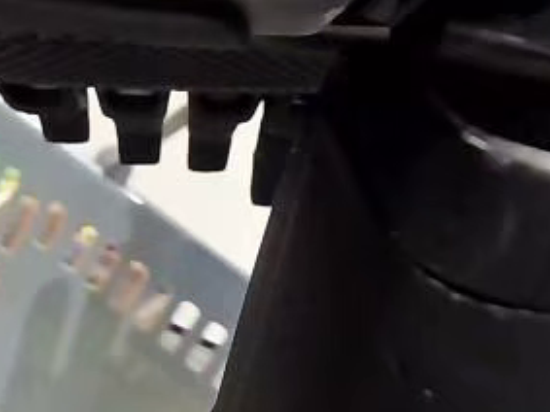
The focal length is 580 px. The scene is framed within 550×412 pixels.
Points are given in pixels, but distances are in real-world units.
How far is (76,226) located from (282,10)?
0.206 meters

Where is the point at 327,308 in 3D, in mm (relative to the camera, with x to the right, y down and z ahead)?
(5, 10, 59)

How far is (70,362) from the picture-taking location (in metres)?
0.242

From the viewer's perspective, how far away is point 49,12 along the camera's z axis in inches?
2.13

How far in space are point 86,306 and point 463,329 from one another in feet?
0.704

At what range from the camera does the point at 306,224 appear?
0.062 metres

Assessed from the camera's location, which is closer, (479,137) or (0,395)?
(479,137)

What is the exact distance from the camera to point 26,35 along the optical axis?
6.2cm

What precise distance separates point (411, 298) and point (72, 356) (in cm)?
22.1

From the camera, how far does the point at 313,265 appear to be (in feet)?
0.199

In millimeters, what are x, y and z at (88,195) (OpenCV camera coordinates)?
(-79, -4, 240)

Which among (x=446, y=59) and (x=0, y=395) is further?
(x=0, y=395)

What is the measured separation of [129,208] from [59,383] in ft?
0.272

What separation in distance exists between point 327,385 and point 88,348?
8.06 inches

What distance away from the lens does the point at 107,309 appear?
239mm

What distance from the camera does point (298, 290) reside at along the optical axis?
0.063 metres

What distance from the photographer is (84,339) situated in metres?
0.241

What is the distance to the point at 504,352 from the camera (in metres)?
0.052

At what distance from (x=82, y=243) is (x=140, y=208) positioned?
1.22 inches

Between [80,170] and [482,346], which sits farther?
[80,170]

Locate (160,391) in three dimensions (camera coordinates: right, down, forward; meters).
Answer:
(-0.048, 0.077, 0.234)
